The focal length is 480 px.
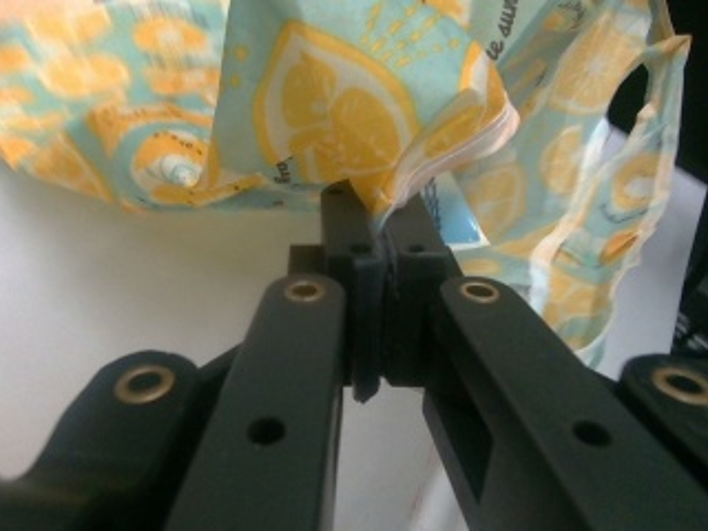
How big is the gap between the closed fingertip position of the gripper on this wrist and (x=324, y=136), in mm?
27

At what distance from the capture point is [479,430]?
0.263ft

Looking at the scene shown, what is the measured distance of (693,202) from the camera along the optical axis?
49.6 centimetres

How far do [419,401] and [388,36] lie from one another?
21.1cm

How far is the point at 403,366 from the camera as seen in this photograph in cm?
9.4

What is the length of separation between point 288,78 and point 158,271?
0.612 feet

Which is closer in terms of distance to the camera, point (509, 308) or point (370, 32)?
point (509, 308)

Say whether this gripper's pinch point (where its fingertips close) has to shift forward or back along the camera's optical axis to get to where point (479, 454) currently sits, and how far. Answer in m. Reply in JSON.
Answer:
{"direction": "back", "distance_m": 0.032}

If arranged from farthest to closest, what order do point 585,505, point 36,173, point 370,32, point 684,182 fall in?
point 684,182
point 36,173
point 370,32
point 585,505

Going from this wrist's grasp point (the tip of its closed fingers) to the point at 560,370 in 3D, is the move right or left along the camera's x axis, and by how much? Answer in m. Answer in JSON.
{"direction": "right", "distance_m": 0.028}

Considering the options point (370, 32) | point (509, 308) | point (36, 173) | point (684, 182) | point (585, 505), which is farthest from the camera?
point (684, 182)

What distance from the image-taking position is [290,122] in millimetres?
115

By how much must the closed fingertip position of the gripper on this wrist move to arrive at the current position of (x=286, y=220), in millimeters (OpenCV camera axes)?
(-44, -25, 203)

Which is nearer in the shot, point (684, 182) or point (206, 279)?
point (206, 279)

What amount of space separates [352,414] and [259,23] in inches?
7.81

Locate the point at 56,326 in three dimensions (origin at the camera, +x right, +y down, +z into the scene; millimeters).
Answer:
(-146, 30, 228)

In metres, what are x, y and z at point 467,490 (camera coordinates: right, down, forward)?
(0.017, 0.035, 0.074)

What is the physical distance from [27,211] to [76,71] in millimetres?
100

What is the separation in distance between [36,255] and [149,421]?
23.8 cm

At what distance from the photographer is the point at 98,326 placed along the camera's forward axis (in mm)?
235

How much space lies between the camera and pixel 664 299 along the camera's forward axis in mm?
389

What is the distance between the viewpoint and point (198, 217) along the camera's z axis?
0.291 metres

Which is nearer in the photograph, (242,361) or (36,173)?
(242,361)

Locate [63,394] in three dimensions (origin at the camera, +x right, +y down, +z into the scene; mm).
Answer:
(-133, 59, 212)

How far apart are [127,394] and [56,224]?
0.243 meters

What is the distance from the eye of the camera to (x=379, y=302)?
9.1 centimetres

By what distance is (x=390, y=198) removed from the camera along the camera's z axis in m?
0.108
